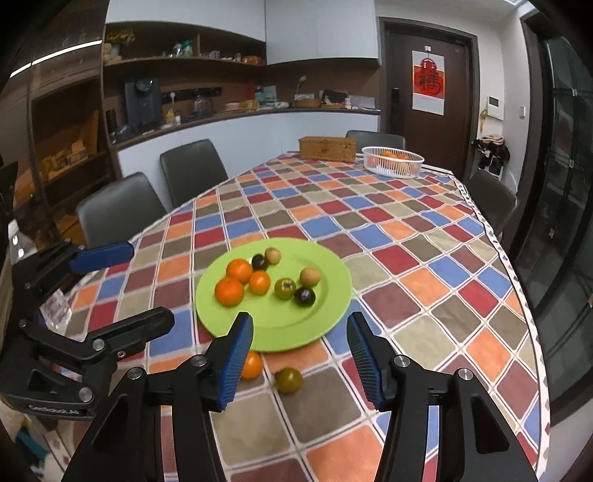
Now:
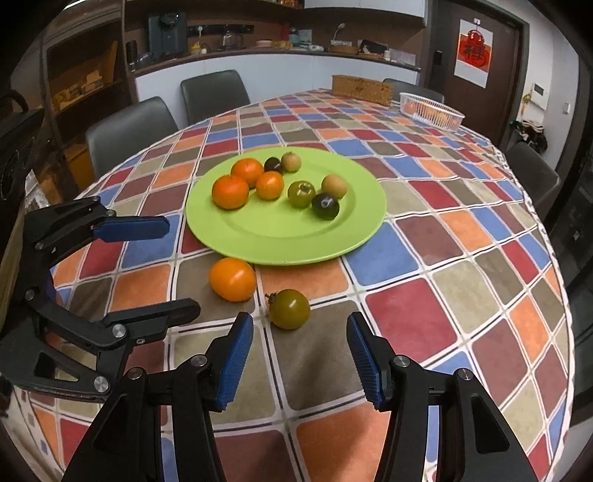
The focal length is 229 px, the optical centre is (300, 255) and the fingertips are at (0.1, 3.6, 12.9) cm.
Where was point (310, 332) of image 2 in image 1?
[305, 392]
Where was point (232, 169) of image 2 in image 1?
[227, 270]
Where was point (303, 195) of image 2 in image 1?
[287, 290]
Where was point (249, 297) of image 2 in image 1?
[259, 374]
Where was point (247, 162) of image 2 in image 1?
[238, 263]
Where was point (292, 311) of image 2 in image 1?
[291, 380]
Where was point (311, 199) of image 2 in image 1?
[293, 292]
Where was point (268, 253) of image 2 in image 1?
[268, 342]
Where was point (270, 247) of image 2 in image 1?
[268, 337]
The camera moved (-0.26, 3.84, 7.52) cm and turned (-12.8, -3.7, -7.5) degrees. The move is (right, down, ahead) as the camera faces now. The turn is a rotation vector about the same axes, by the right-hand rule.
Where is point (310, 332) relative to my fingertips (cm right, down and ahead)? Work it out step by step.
In image 1: (305, 392)
Lens distortion: too large to triangulate
Depth ≈ 15.7 cm
Right of the camera ≈ 0.7 cm
Down from the camera ≈ 5.5 cm
From the fingertips = (right, down, depth) - fingertips = (0.7, 5.5, 15.7) - (0.1, 3.6, 12.9) = (0.6, 1.9, 2.8) cm
Would the fingertips close on that exact spot? no
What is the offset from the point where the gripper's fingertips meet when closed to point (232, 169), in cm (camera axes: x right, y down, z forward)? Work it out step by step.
In image 1: (227, 270)
Lens distortion: too large to triangulate
Depth ≈ 25.2 cm
Right of the camera ≈ -8.2 cm
Down from the camera ≈ -10.3 cm
From the fingertips = (right, down, depth) - fingertips = (-8.2, -10.3, 25.2) - (0.1, 3.6, 12.9) = (-8.3, -13.9, 12.3) cm
Would the fingertips close on that exact spot? no
